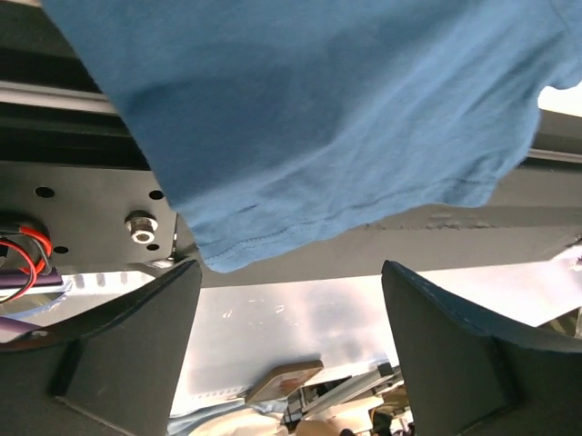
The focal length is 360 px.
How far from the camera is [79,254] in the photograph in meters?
0.154

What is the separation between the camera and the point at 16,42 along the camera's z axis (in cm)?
9.4

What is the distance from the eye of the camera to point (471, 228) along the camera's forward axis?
0.848 ft

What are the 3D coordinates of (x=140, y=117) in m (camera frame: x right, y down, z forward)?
(-0.046, -0.034, 0.111)

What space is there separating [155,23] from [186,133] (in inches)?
1.34

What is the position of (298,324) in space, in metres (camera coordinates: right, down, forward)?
(0.011, 0.093, 0.334)

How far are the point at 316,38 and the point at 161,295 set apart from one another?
0.090 metres

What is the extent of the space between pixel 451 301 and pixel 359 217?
103 millimetres

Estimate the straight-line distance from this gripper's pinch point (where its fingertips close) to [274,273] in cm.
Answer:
9.0

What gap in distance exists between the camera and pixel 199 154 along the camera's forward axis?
122 mm

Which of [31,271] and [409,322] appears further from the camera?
[31,271]

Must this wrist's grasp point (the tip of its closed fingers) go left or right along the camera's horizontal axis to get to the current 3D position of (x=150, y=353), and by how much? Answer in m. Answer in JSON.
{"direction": "left", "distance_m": 0.036}

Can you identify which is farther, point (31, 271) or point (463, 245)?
point (463, 245)

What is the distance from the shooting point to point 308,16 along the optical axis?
101 mm

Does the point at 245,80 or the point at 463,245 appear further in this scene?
the point at 463,245

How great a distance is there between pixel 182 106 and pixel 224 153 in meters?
0.020

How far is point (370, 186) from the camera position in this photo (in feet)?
0.576

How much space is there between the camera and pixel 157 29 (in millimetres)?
93

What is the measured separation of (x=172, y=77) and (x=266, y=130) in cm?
3.4

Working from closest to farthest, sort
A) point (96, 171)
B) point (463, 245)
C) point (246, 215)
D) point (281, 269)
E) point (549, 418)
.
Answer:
1. point (549, 418)
2. point (96, 171)
3. point (246, 215)
4. point (281, 269)
5. point (463, 245)

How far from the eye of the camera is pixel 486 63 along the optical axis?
0.133 metres

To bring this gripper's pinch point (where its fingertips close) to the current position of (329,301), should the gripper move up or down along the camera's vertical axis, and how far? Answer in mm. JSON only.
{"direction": "down", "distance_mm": 47}

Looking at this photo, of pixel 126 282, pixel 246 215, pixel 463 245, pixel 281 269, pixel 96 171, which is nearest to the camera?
pixel 96 171

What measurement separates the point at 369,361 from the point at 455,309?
526 mm

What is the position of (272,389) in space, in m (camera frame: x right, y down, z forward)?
(-0.019, 0.222, 0.484)

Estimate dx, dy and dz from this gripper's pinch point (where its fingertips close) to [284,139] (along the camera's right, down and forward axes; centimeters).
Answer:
(0.1, -4.8, -2.4)

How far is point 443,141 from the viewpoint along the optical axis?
0.164m
